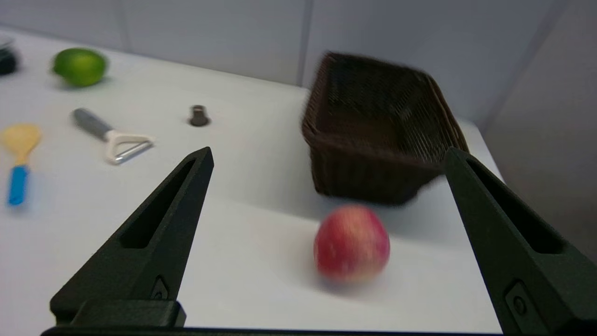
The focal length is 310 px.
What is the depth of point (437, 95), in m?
0.457
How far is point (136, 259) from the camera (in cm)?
7.6
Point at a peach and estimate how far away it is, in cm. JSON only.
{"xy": [361, 259], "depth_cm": 28.3}
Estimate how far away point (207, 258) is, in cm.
33.3
